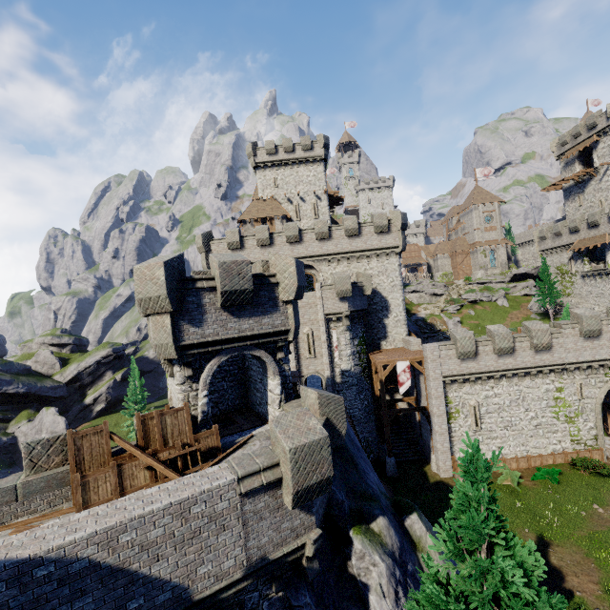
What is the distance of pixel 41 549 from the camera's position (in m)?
6.14

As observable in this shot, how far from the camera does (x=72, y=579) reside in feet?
20.8

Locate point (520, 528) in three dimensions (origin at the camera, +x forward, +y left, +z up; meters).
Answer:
(18.84, -13.34, -13.81)

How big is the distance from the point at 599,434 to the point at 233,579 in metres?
31.3

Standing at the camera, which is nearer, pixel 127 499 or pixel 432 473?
pixel 127 499

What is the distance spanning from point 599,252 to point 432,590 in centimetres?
5503

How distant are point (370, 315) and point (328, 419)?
2089cm

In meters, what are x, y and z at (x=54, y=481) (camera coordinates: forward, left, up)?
(9.35, 7.67, -5.42)

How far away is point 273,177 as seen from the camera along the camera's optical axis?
43.7 meters

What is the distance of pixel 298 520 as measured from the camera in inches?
353

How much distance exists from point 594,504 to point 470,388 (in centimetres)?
979

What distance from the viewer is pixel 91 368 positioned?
5688 centimetres

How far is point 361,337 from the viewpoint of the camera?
1141 inches

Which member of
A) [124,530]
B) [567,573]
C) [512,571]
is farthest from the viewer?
[567,573]

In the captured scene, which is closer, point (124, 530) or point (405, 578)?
point (124, 530)

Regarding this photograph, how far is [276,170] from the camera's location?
43719 millimetres

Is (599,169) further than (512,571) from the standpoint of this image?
Yes

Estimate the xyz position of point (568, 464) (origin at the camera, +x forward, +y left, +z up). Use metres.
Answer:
(24.80, -21.43, -12.98)

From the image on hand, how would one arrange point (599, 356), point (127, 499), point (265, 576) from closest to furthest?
point (127, 499) → point (265, 576) → point (599, 356)

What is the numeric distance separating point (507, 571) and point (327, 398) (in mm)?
6854

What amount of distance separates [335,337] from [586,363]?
20.3 meters

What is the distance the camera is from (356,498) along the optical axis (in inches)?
463

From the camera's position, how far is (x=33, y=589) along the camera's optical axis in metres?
6.04
